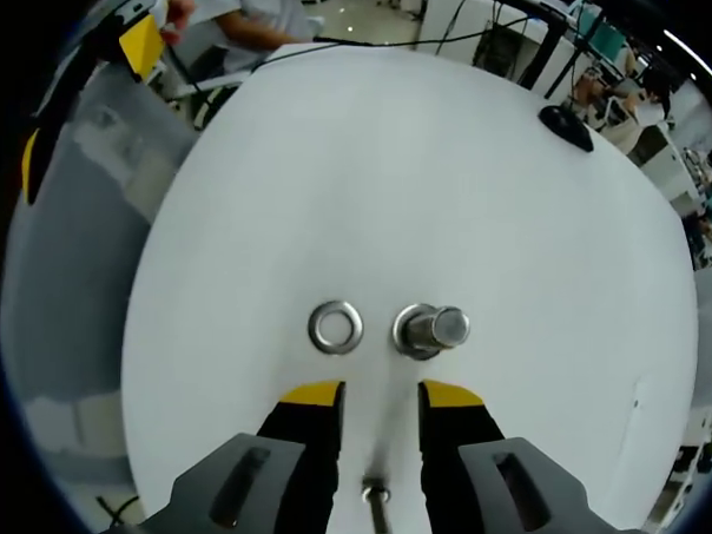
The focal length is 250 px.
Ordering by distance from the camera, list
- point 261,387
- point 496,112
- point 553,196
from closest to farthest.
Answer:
point 261,387, point 553,196, point 496,112

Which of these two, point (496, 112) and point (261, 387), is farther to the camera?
point (496, 112)

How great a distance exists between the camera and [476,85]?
0.817 feet

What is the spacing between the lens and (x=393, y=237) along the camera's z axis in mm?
177

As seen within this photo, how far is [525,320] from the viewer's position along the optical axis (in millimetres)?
159

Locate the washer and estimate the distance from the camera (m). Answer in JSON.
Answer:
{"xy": [337, 324], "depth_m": 0.159}

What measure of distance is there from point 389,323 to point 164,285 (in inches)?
7.33

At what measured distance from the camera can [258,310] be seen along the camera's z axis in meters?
0.161

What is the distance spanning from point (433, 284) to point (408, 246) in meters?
0.032

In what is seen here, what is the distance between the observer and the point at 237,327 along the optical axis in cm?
15.8

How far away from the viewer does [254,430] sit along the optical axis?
136 millimetres

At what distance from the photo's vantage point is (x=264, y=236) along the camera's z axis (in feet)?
0.582

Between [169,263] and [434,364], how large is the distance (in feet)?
0.737

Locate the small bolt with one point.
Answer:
[376,503]

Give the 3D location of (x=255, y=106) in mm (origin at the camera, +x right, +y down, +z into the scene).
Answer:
(-118, -183, 226)

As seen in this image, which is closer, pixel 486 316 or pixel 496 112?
pixel 486 316

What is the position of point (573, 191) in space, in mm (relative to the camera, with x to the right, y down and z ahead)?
(252, -92, 199)

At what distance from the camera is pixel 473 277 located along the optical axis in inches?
6.64

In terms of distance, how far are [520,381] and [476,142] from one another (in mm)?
225
